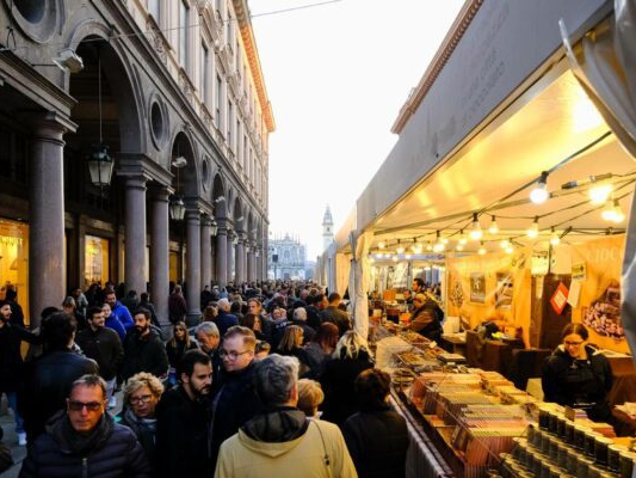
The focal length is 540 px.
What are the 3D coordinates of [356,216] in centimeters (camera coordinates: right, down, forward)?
(79, -46, 1122)

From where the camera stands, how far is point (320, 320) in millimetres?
9078

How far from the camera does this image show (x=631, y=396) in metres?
7.40

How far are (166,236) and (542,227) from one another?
389 inches

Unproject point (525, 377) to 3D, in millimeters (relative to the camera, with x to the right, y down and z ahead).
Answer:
(3824, 2538, 9911)

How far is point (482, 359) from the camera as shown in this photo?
11392 mm

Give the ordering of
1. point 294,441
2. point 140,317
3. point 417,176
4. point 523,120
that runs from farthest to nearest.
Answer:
point 140,317, point 417,176, point 523,120, point 294,441

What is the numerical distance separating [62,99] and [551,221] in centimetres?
904

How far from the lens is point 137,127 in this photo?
12557 millimetres

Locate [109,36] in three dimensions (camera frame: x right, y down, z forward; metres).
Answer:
(-4.09, -3.96, 10.65)

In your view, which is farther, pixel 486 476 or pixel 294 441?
pixel 486 476

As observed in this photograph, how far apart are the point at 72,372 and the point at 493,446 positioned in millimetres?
3290

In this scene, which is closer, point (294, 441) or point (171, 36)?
point (294, 441)

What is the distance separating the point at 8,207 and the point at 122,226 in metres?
8.37

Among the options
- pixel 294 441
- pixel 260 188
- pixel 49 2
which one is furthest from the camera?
pixel 260 188

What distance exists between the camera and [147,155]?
12.9 metres

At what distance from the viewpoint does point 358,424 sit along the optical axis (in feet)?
12.2

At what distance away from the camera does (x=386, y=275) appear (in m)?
35.0

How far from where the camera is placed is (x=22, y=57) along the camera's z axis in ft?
24.1

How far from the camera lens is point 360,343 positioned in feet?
18.2

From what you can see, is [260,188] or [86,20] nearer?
[86,20]

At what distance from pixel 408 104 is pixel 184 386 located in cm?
3590

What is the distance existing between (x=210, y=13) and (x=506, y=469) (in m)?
22.6
